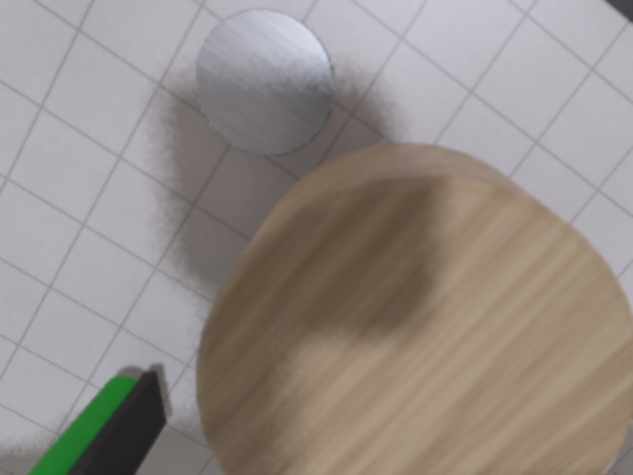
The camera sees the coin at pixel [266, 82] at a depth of 10.2 cm.
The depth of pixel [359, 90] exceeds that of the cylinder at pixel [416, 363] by 2.8 cm.
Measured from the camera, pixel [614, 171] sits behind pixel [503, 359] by 2.9 cm.
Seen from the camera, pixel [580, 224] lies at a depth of 10.5 cm.
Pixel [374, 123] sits 10.4 cm from the camera.
